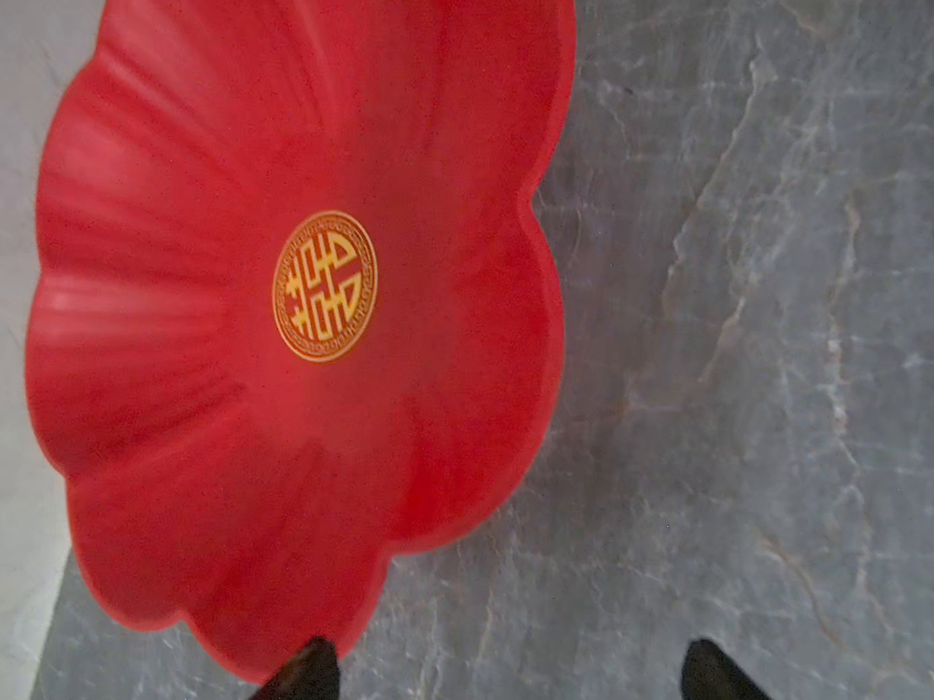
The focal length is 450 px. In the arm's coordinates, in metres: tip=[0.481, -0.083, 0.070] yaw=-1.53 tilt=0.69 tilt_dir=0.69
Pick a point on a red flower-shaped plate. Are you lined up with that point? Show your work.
Red flower-shaped plate: at (173, 413)
Where the gripper would land if it went straight down: (588, 576)
Error right in the image ~ -0.186 m
Error up in the image ~ 0.053 m
Image right, in the arm's axes = (cos(yaw), sin(yaw)) = (cos(-1.53), sin(-1.53)) = (0.041, -0.999)
Image up, in the arm's axes = (-sin(yaw), cos(yaw)) = (0.999, 0.041)
Move = error right * image right + error up * image up = -0.186 * (0.041, -0.999) + 0.053 * (0.999, 0.041) = (0.045, 0.188) m
Goal = tip + move = (0.481, -0.083) + (0.045, 0.188) = (0.526, 0.105) m
Length of the move = sqrt(0.045**2 + 0.188**2) = 0.193 m
Lined up (within 0.02 m)? 0.193 >= 0.02, so no
